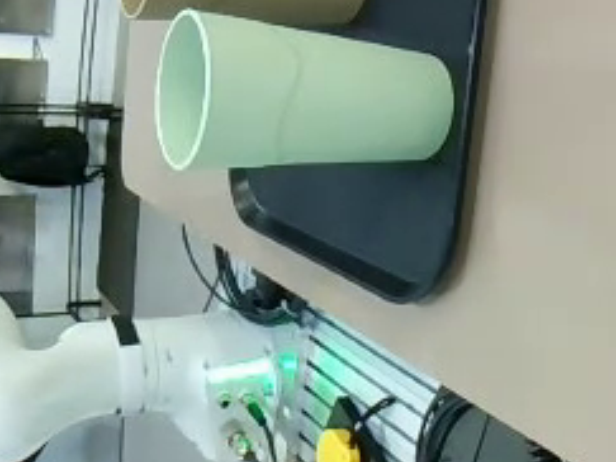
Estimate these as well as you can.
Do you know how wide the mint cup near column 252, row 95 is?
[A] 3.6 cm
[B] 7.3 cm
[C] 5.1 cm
[B]
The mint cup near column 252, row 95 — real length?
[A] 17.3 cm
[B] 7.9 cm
[A]
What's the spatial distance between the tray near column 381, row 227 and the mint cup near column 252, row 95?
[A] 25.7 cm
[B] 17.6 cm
[B]
